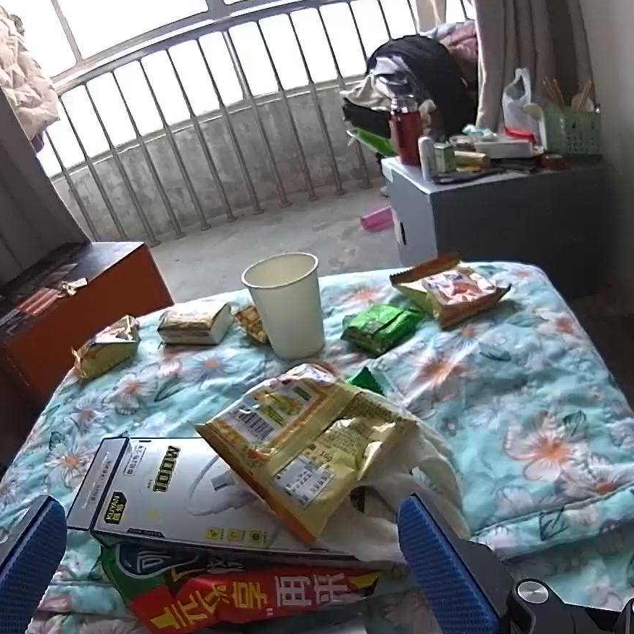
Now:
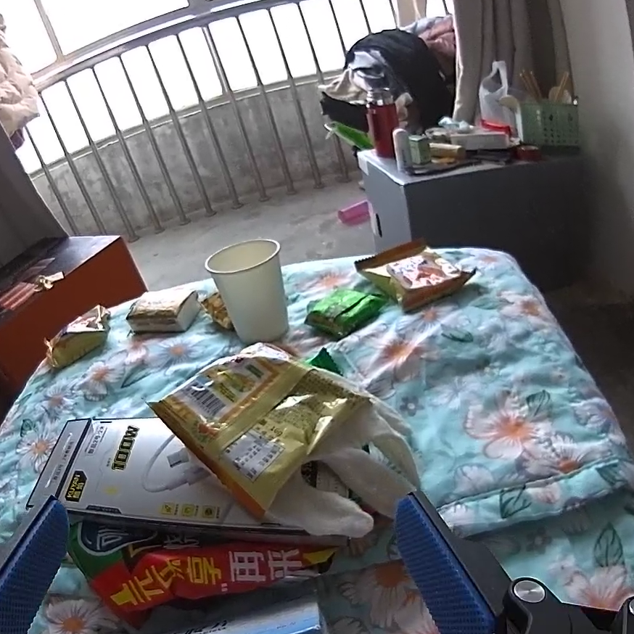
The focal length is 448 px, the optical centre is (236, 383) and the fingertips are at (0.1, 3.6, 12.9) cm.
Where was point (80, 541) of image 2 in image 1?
[119, 563]
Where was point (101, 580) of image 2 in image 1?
[141, 603]
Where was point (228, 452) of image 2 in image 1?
[279, 478]
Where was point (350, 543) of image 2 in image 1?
[395, 567]
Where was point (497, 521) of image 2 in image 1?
[537, 543]
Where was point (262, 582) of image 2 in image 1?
[308, 606]
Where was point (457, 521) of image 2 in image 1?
[498, 543]
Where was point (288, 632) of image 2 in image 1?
out of view
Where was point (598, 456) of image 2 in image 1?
[632, 478]
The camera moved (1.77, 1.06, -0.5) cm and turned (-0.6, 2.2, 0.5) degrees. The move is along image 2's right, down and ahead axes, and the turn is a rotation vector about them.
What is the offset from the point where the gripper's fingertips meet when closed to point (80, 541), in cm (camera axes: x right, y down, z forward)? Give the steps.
In image 1: (119, 563)
Lens distortion: too large to triangulate
Depth by eye ≈ 26.9 cm
Right of the camera ≈ -10.2 cm
Down from the camera ≈ 10.4 cm
Offset = (right, down, depth) − fingertips = (-10.2, 10.4, 26.9) − (0.1, 3.6, 12.9) = (-10.3, 6.8, 14.0) cm
Would the fingertips close on that exact spot? no
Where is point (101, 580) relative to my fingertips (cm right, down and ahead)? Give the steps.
In image 1: (141, 603)
Lens distortion: too large to triangulate
Depth by eye ≈ 25.4 cm
Right of the camera ≈ -8.5 cm
Down from the camera ≈ 12.4 cm
Offset = (right, down, depth) − fingertips = (-8.5, 12.4, 25.4) − (0.1, 3.6, 12.9) = (-8.6, 8.8, 12.5) cm
Would the fingertips close on that exact spot? no
